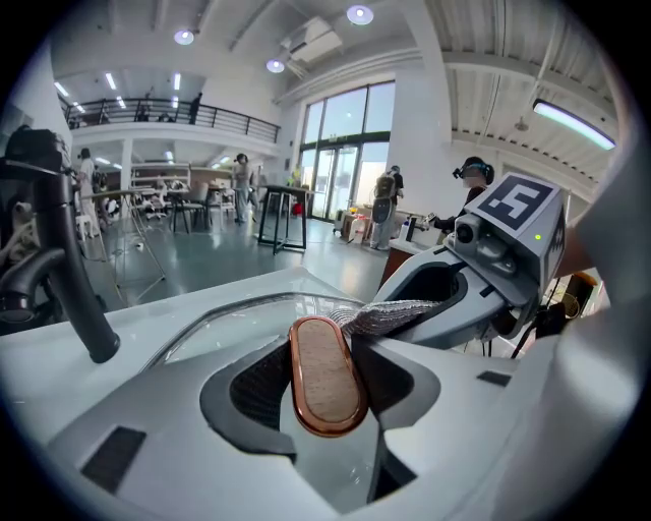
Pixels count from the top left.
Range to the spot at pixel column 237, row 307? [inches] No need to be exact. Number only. 7
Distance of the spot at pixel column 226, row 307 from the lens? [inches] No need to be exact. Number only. 7
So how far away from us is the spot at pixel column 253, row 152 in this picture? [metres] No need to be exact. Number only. 4.91
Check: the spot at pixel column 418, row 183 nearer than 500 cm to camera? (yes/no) yes
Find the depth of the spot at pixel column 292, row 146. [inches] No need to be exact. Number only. 190
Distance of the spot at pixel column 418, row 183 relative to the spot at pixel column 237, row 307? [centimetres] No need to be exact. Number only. 370
